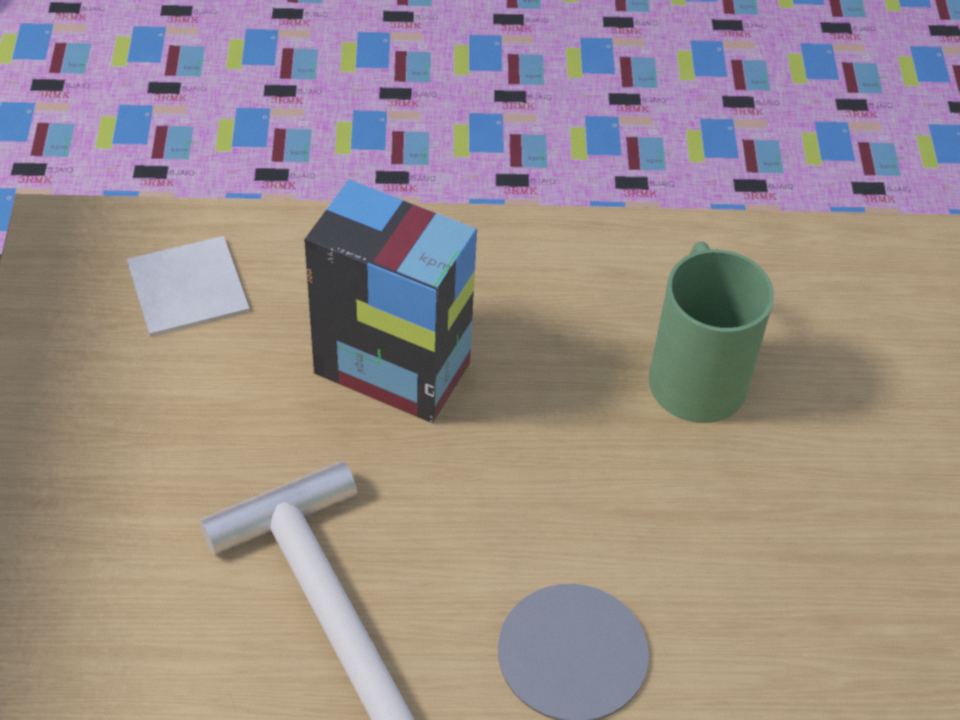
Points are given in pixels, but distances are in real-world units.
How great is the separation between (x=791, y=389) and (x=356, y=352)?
13.28 inches

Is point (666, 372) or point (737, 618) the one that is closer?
point (737, 618)

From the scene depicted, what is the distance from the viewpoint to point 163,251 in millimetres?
1317

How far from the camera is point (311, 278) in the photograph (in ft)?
3.812

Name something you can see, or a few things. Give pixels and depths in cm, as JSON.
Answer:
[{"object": "hammer", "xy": [314, 573], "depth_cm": 112.2}, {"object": "box", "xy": [390, 299], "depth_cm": 113.7}]

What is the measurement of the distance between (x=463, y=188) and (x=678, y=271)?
125.5 cm

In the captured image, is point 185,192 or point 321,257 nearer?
point 321,257

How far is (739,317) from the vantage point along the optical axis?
1239mm

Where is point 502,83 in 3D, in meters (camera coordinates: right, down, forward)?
(0.035, -0.432, 2.560)

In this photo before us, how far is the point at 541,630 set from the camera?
1.126 meters

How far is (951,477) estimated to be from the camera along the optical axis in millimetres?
1220

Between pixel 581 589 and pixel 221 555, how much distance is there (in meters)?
0.255

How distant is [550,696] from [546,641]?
0.134 feet

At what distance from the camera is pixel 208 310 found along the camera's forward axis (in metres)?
1.282

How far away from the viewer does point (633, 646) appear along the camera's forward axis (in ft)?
3.678

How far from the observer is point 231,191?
2.401 meters

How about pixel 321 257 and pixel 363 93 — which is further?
pixel 363 93

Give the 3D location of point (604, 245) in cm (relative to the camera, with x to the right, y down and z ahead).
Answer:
(10.2, -9.4, 134.6)
